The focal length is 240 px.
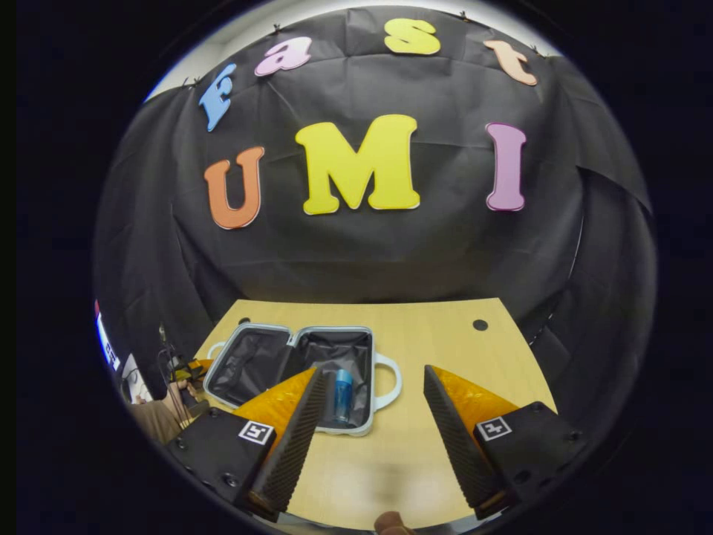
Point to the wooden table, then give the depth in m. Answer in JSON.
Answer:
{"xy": [432, 327], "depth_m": 0.749}

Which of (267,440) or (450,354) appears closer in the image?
(267,440)

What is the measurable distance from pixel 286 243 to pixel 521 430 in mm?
884

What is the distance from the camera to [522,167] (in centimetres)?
60.5

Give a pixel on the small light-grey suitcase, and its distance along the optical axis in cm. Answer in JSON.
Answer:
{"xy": [359, 429], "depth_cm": 39.5}

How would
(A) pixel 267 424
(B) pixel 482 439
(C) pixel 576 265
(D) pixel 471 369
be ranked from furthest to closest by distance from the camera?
1. (C) pixel 576 265
2. (D) pixel 471 369
3. (A) pixel 267 424
4. (B) pixel 482 439

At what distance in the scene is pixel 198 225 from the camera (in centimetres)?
89.7

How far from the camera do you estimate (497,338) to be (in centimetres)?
64.7

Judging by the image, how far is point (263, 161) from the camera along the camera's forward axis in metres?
0.745

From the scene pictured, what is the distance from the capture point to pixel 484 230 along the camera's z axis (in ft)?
2.368

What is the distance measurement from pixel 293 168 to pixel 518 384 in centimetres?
100.3

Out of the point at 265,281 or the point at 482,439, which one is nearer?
the point at 482,439

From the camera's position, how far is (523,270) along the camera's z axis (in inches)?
29.96

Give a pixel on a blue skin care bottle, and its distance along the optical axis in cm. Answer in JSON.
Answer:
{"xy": [342, 393], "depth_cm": 47.7}

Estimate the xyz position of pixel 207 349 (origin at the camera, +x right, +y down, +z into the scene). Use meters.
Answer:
(-0.552, 0.320, 0.720)

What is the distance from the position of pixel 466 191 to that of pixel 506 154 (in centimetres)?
21.0

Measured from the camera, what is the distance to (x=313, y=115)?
640 mm

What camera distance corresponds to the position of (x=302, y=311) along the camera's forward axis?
0.909 m

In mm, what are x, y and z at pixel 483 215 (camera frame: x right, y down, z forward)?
(406, -199, 698)

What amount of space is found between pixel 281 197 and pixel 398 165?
1.332 ft
